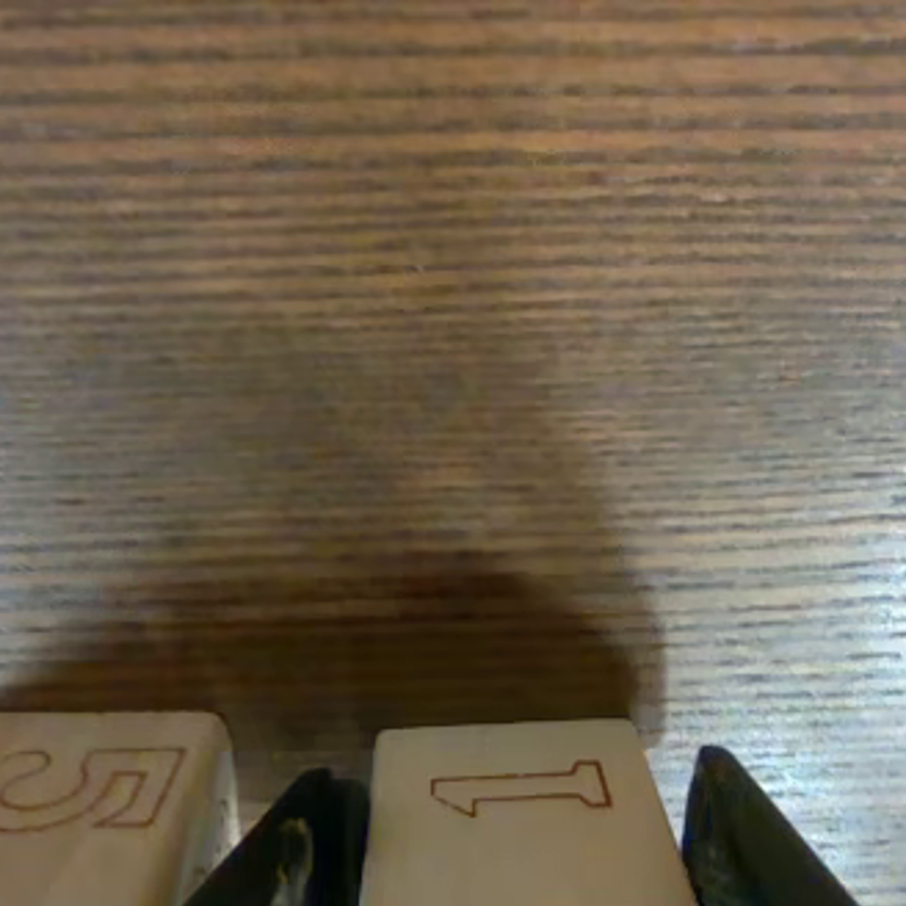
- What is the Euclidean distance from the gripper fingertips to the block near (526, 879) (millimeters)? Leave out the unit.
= 18
